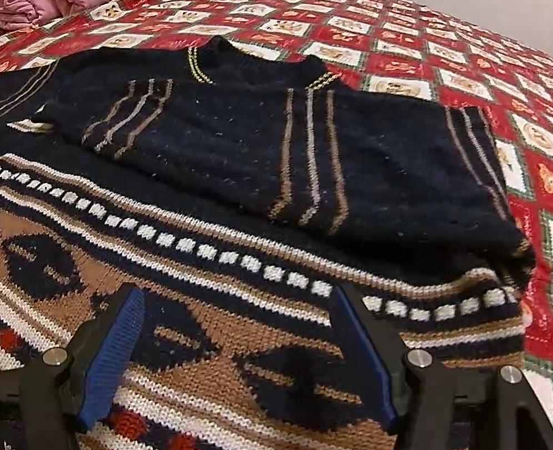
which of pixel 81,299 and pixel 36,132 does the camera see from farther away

pixel 36,132

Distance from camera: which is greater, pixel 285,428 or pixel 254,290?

The more distant is pixel 254,290.

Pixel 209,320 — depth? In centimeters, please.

Estimated at 15.5 centimeters.

